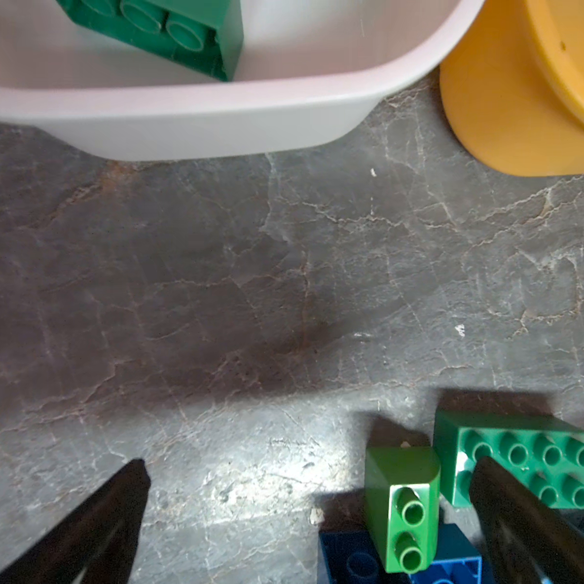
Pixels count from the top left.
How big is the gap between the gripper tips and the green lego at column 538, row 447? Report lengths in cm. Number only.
11.0
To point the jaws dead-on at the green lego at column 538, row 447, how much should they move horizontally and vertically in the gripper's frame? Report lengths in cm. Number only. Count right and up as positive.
(9.9, -3.2)
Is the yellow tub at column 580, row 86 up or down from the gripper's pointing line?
up
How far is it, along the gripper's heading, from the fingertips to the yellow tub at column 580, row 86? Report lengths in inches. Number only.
1.5
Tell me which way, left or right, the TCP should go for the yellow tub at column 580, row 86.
right
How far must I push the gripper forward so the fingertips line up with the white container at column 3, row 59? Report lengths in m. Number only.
0.066
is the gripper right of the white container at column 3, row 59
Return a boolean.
true
